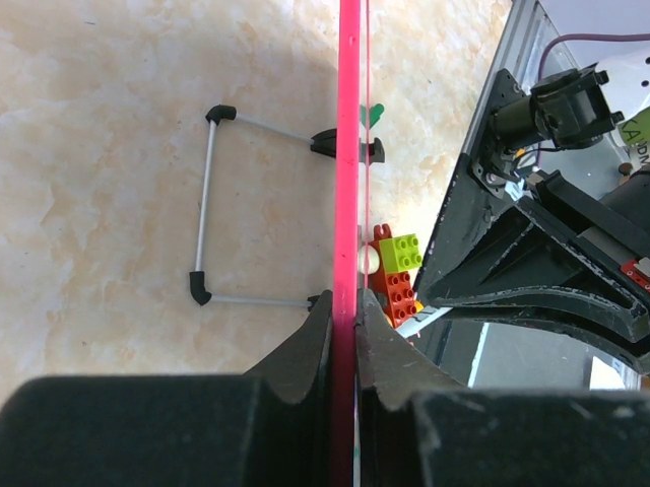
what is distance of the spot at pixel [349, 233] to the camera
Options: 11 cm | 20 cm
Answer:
11 cm
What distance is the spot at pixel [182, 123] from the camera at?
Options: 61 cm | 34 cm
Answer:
34 cm
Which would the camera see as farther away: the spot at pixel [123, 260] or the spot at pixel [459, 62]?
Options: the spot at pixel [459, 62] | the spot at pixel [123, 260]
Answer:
the spot at pixel [459, 62]
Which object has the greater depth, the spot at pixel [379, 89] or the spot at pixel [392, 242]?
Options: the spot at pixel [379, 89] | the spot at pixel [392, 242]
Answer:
the spot at pixel [379, 89]
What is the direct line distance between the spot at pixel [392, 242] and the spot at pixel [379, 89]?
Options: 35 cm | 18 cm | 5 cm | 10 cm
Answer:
18 cm
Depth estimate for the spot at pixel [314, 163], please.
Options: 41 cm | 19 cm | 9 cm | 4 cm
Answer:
41 cm
